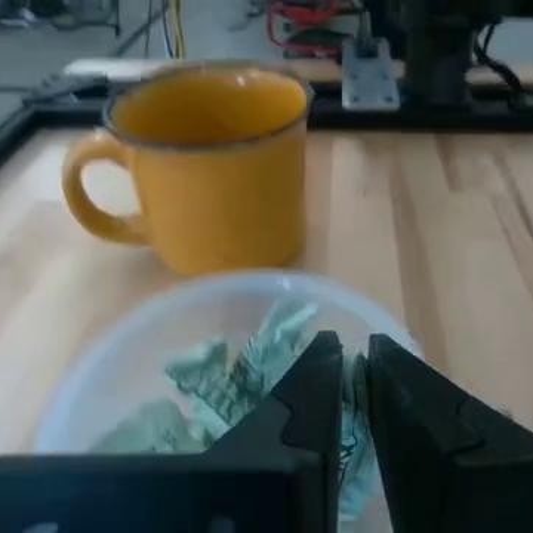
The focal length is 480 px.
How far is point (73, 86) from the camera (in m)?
0.460
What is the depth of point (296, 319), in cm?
15.5
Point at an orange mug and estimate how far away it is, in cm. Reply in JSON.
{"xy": [203, 128], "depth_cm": 30.0}
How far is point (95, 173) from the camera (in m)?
0.376
